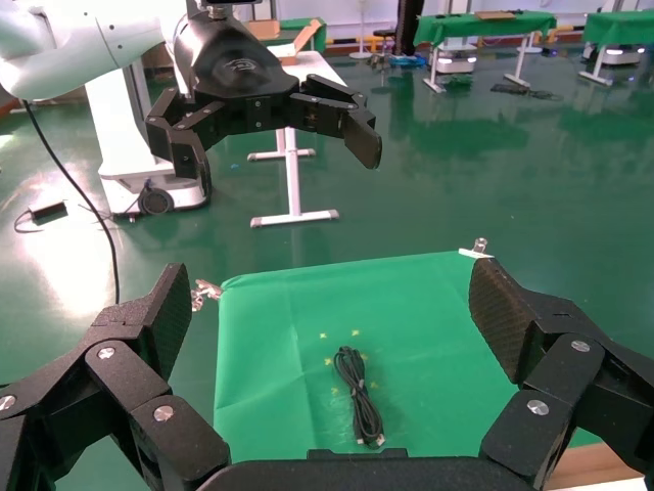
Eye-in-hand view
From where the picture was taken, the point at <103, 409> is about 93 millimetres away.
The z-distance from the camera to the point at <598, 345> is 103 millimetres.
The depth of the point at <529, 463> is 70 millimetres.
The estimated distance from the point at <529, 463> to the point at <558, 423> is 12 millimetres.
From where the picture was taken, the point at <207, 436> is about 75 millimetres away.
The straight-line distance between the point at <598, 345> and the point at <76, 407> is 114 millimetres.
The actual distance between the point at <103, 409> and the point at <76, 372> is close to 10 millimetres.
